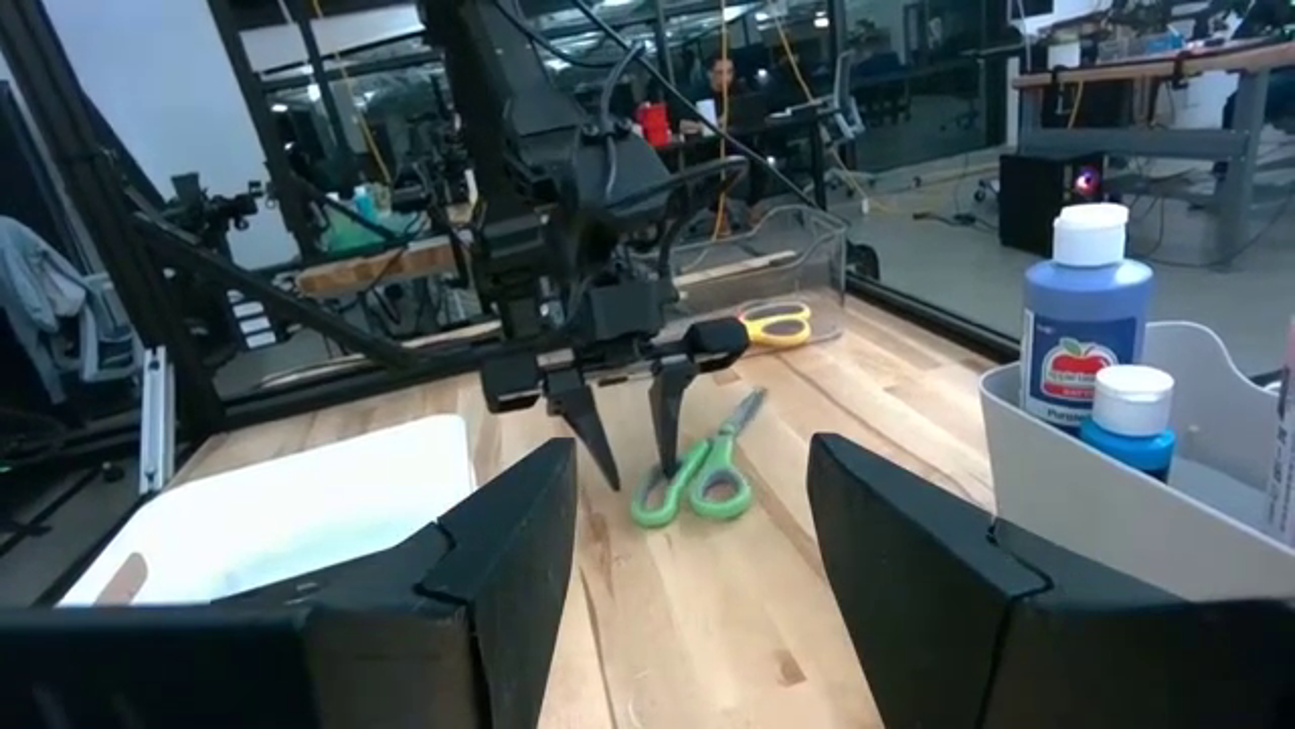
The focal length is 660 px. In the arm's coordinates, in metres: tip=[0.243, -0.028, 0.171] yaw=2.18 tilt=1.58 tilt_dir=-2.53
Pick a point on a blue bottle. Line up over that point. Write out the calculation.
Blue bottle: at (1085, 286)
Where the gripper would land: below the image
Offset right in the image ≈ 0.177 m
Offset up in the image ≈ 0.189 m
Image right, in the arm's axes = (cos(yaw), sin(yaw)) = (cos(2.18), sin(2.18)) = (-0.572, 0.820)
Image up, in the arm's axes = (-sin(yaw), cos(yaw)) = (-0.820, -0.572)
Move = offset right * image right + offset up * image up = 0.177 * (-0.572, 0.820) + 0.189 * (-0.820, -0.572) = (-0.256, 0.037) m
Goal = tip + move = (0.243, -0.028) + (-0.256, 0.037) = (-0.013, 0.009) m
Distance to move = sqrt((-0.256)^2 + 0.037^2) = 0.259 m
Lined up before the move (within 0.02 m)? 0.259 >= 0.02, so no
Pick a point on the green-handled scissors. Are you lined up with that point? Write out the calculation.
Green-handled scissors: at (709, 472)
Where the gripper would land: below the image
Offset right in the image ≈ -0.008 m
Offset up in the image ≈ 0.318 m
Image right, in the arm's axes = (cos(yaw), sin(yaw)) = (cos(2.18), sin(2.18)) = (-0.572, 0.820)
Image up, in the arm's axes = (-sin(yaw), cos(yaw)) = (-0.820, -0.572)
Move = offset right * image right + offset up * image up = -0.008 * (-0.572, 0.820) + 0.318 * (-0.820, -0.572) = (-0.256, -0.188) m
Goal = tip + move = (0.243, -0.028) + (-0.256, -0.188) = (-0.013, -0.216) m
Distance to move = sqrt((-0.256)^2 + (-0.188)^2) = 0.318 m
Lined up (within 0.02 m)? 0.318 >= 0.02, so no
